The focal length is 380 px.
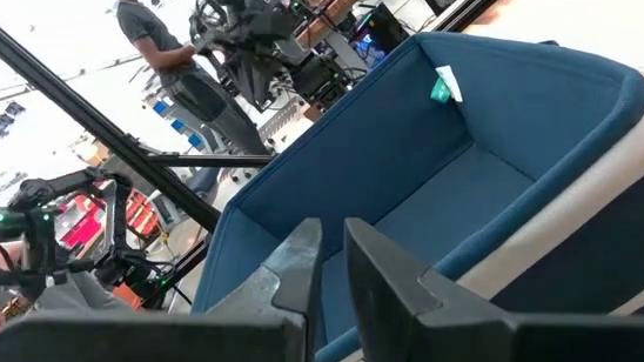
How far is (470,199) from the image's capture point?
364 mm

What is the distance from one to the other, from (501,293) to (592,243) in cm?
4.5

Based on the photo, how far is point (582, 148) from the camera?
5.72 inches

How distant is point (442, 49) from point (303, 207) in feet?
0.714

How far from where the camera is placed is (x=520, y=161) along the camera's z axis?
324 millimetres

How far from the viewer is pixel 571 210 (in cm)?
15.4

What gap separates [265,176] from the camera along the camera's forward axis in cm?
42.5

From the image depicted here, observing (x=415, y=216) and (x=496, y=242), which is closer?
(x=496, y=242)

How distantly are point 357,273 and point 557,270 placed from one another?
0.407 feet

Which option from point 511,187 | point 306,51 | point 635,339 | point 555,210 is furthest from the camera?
point 306,51

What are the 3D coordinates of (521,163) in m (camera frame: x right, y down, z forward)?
(0.166, -0.015, 0.325)

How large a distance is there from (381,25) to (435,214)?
2723 mm

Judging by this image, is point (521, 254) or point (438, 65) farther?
point (438, 65)

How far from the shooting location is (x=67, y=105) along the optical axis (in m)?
0.676

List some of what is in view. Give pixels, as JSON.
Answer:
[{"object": "person", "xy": [148, 41]}]

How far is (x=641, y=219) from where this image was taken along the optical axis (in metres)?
0.170

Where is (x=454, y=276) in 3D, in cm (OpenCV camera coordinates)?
(5.3, 3.9, 15.8)

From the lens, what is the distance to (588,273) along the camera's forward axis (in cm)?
18.0
